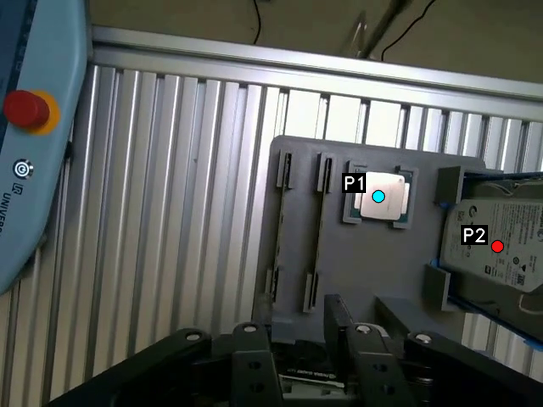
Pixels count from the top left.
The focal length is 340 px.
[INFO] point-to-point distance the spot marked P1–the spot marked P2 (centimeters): 10
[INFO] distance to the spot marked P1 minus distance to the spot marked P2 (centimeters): 6
